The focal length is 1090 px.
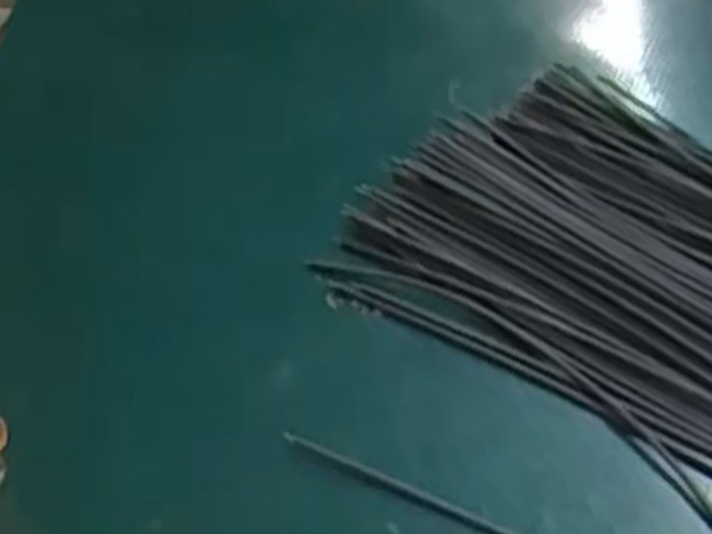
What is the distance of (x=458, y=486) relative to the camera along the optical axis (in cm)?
20.9

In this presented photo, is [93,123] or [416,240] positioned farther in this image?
[93,123]

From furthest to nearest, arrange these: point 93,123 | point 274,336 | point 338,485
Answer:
point 93,123 → point 274,336 → point 338,485

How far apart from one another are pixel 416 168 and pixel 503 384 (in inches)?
2.26

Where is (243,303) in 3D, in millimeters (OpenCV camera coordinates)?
(-24, 8, 237)

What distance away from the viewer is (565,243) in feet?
0.790

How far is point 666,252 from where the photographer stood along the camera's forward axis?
0.235m

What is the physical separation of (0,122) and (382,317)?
4.54 inches

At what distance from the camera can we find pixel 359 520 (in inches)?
8.14

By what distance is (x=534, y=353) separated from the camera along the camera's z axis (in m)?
0.229

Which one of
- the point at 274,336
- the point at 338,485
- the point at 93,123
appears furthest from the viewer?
the point at 93,123

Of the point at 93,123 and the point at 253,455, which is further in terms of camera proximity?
the point at 93,123

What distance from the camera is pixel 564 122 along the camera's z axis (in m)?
0.260

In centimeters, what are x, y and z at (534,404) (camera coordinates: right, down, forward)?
(3.6, 2.7, 22.2)

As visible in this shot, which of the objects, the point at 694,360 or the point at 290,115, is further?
the point at 290,115

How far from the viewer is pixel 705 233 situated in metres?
0.239

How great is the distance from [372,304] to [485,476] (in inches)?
1.85

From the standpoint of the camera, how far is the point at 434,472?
0.690 feet

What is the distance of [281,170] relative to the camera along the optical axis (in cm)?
26.8

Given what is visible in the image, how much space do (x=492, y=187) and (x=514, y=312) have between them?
32 mm

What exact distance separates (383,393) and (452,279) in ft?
0.105

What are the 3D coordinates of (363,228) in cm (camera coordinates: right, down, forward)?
(0.2, -0.9, 24.8)
